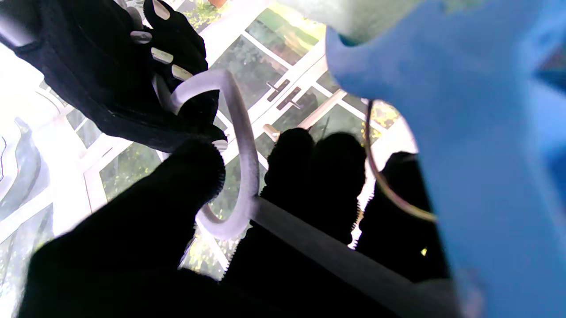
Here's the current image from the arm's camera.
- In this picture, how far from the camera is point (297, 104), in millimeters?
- The camera is 561 mm from point (297, 104).
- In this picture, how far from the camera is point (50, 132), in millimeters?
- The camera is 801 mm from point (50, 132).
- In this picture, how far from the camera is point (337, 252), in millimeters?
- The camera is 70 mm from point (337, 252).
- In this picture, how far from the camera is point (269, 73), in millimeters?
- The camera is 617 mm from point (269, 73).
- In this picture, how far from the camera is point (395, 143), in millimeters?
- The camera is 471 mm from point (395, 143).
